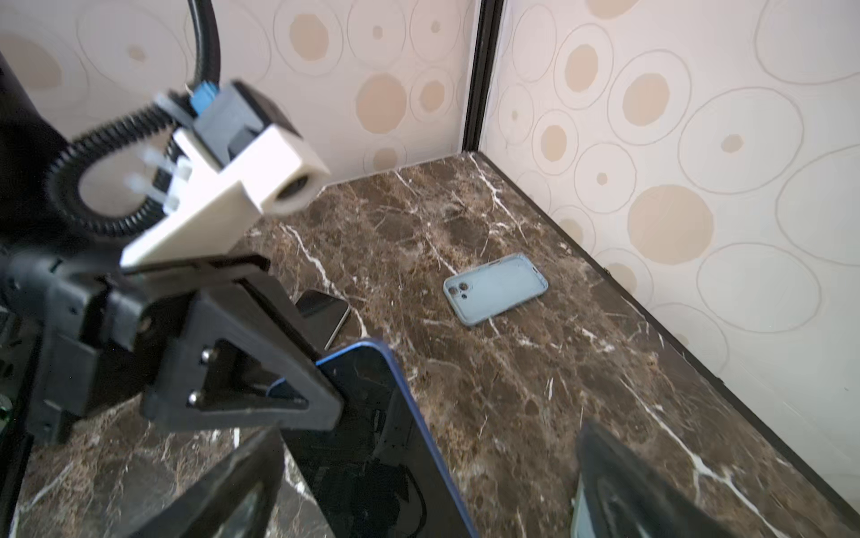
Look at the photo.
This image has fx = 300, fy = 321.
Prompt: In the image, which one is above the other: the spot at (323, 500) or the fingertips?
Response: In the image, the fingertips are above the spot at (323, 500).

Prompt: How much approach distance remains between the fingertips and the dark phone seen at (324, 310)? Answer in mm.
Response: The axial distance from the jaws to the dark phone seen at (324, 310) is 276 mm.

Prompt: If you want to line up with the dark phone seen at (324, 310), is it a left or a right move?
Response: With the gripper as reference, the dark phone seen at (324, 310) sits to the left.

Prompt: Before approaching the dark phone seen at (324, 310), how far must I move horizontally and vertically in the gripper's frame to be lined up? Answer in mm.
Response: To line the gripper up with the dark phone seen at (324, 310) in its own frame, it should move 139 mm left and 144 mm down.

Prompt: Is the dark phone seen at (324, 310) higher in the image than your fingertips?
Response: Yes.

